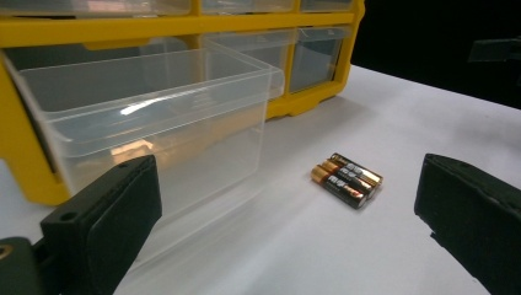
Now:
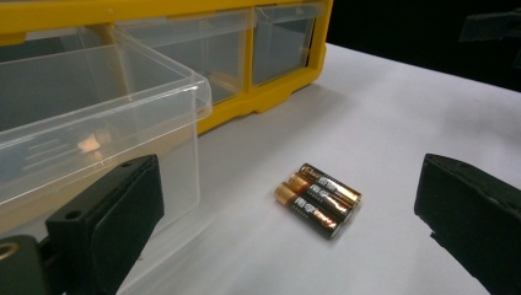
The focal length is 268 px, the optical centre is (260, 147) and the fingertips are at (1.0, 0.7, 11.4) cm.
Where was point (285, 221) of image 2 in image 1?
[320, 194]
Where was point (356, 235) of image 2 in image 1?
[379, 207]
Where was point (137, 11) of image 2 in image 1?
[217, 26]
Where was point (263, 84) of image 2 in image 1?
[295, 92]
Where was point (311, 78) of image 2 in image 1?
[336, 90]
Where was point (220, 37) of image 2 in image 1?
[268, 50]
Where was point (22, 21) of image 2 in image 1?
[148, 30]
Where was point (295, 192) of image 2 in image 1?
[328, 172]
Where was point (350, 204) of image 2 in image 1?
[374, 183]
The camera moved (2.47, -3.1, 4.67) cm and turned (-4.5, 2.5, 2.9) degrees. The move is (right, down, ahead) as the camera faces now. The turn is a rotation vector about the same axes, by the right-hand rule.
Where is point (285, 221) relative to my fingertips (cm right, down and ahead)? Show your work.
Match in image 1: (320, 194)
Lens distortion: small
With the camera's turn undone = (320, 194) rotated by (4.5, -2.5, -2.9) degrees = (309, 170)
Parallax in y = 170 − 221 = -51 px
Pixels from centre = 170 − 147 = 23 px
Depth = (focal length × move down − pixels from centre × move ahead) ÷ parallax = (268 × (-3.1) − 23 × 4.67) ÷ (-51) = (-830.8 − 107.41) ÷ (-51) = -938.21 ÷ (-51) = 18.4 cm
Right of the camera = (x − centre x) × depth ÷ focal length = (285 − 260) × 18.4 ÷ 268 = 1.7 cm
Down from the camera = (y − centre y) × depth ÷ focal length = (221 − 147) × 18.4 ÷ 268 = 5.1 cm
From the fingertips = (right, down, depth) − fingertips = (1.7, 5.1, 18.4) − (1.0, 0.7, 11.4) = (0.7, 4.4, 7.0) cm
Between the fingers? no
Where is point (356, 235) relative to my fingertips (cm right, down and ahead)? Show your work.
Match in image 1: (379, 207)
Lens distortion: small
With the camera's turn undone = (379, 207) rotated by (4.5, -2.5, -2.9) degrees = (366, 179)
Parallax in y = 179 − 235 = -56 px
Pixels from centre = 179 − 147 = 32 px
Depth = (focal length × move down − pixels from centre × move ahead) ÷ parallax = (268 × (-3.1) − 32 × 4.67) ÷ (-56) = (-830.8 − 149.44) ÷ (-56) = -980.24 ÷ (-56) = 17.5 cm
Right of the camera = (x − centre x) × depth ÷ focal length = (356 − 260) × 17.5 ÷ 268 = 6.3 cm
Down from the camera = (y − centre y) × depth ÷ focal length = (235 − 147) × 17.5 ÷ 268 = 5.7 cm
From the fingertips = (right, down, depth) − fingertips = (6.3, 5.7, 17.5) − (1.0, 0.7, 11.4) = (5.3, 5.0, 6.1) cm
Between the fingers? no
